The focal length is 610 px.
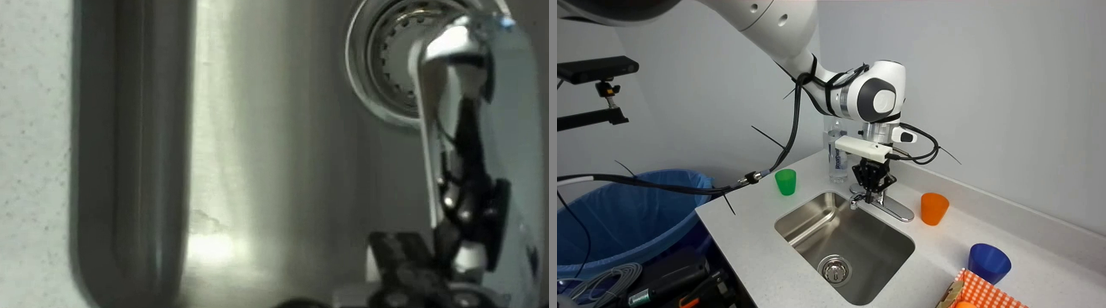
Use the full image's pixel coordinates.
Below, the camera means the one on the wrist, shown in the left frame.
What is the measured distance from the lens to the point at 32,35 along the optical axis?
0.29 meters

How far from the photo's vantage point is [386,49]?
434mm

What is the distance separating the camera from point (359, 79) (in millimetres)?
432

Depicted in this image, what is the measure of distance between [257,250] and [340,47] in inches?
6.07

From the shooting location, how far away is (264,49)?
0.43 m

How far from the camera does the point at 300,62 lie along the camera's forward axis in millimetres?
431

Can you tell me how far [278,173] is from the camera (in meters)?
0.43

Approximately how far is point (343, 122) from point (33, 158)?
8.52 inches

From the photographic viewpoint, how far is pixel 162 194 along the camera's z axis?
0.42m

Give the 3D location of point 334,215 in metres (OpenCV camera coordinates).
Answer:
(0.043, 0.044, 0.433)

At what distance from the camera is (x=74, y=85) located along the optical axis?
0.959 ft

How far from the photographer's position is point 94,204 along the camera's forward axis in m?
0.34

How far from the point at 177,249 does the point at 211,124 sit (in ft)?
0.30

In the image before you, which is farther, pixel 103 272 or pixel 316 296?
pixel 316 296

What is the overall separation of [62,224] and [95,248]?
51 millimetres

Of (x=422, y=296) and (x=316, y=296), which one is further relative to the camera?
(x=316, y=296)

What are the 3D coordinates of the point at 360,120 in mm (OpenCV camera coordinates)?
(60, -23, 432)

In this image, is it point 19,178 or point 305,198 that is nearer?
point 19,178

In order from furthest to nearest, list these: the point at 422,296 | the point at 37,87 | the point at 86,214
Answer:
the point at 86,214
the point at 37,87
the point at 422,296

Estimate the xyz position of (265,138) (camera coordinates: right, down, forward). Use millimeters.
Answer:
(-6, -11, 433)

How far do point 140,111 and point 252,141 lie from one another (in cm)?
7.9

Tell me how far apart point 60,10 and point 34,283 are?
13.0cm

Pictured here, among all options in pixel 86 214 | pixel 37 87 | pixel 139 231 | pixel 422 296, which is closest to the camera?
pixel 422 296
